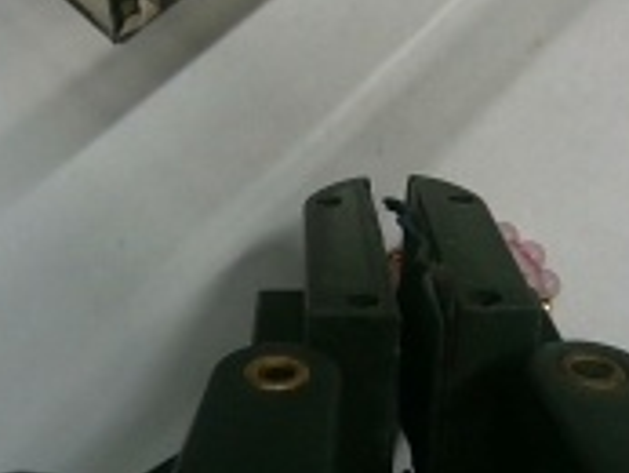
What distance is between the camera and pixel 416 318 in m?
0.082

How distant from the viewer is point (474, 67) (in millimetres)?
128

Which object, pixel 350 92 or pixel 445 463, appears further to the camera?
pixel 350 92

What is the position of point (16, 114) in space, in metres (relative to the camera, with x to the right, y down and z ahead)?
(-0.046, -0.019, 0.120)

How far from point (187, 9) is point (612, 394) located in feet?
0.306

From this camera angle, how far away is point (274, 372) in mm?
70

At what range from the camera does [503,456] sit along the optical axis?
2.98 inches

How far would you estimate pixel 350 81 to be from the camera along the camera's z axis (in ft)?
0.412

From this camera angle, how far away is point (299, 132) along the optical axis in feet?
0.399

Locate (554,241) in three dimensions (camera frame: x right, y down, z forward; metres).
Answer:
(0.036, 0.001, 0.117)

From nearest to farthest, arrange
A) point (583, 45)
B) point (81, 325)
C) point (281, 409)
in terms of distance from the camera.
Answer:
point (281, 409), point (81, 325), point (583, 45)

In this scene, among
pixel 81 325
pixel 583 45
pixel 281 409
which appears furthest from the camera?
pixel 583 45

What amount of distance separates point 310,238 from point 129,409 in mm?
37

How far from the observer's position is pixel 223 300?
0.110m

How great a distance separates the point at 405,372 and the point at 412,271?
0.011 metres

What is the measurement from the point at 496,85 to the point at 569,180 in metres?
0.019

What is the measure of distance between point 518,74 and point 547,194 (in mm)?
22

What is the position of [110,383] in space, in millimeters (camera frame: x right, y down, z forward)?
(-27, 20, 105)

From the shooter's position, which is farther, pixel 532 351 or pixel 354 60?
pixel 354 60

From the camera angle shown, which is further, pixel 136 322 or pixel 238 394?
pixel 136 322

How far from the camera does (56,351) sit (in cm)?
10.6

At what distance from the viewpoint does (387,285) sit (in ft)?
0.255

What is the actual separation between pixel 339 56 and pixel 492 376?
2.72 inches
